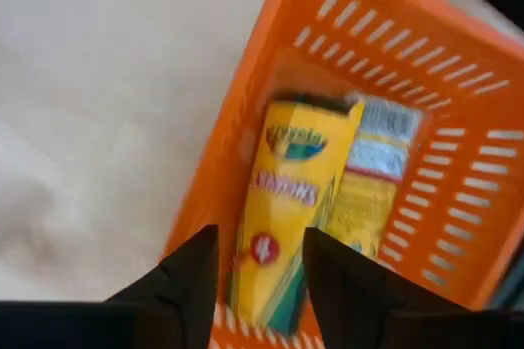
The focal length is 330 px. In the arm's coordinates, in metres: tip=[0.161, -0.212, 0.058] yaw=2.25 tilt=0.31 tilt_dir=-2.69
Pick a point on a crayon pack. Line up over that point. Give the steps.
Crayon pack: at (291, 201)
Spot straight below the gripper: (242, 222)
Gap right in the image ≈ 0.021 m
Gap up in the image ≈ 0.010 m
Image right, in the arm's axes = (cos(yaw), sin(yaw)) = (cos(2.25), sin(2.25)) = (-0.628, 0.778)
Image up, in the arm's axes = (-sin(yaw), cos(yaw)) = (-0.778, -0.628)
Move = gap right × image right + gap up × image up = 0.021 × (-0.628, 0.778) + 0.010 × (-0.778, -0.628) = (-0.021, 0.010) m
New position = tip + move = (0.161, -0.212) + (-0.021, 0.010) = (0.140, -0.202) m
Distance to move = √((-0.021)² + 0.010²) = 0.023 m
Already lined up (within 0.02 m)? 0.023 ≥ 0.02, so no
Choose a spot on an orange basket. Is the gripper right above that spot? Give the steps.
Orange basket: at (386, 120)
Spot straight below the gripper: (242, 222)
Gap right in the image ≈ 0.074 m
Gap up in the image ≈ 0.050 m
Image right, in the arm's axes = (cos(yaw), sin(yaw)) = (cos(2.25), sin(2.25)) = (-0.628, 0.778)
Image up, in the arm's axes = (-sin(yaw), cos(yaw)) = (-0.778, -0.628)
Move = gap right × image right + gap up × image up = 0.074 × (-0.628, 0.778) + 0.050 × (-0.778, -0.628) = (-0.085, 0.026) m
New position = tip + move = (0.161, -0.212) + (-0.085, 0.026) = (0.076, -0.186) m
Distance to move = √((-0.085)² + 0.026²) = 0.089 m
Lined up (within 0.02 m)? 0.089 ≥ 0.02, so no
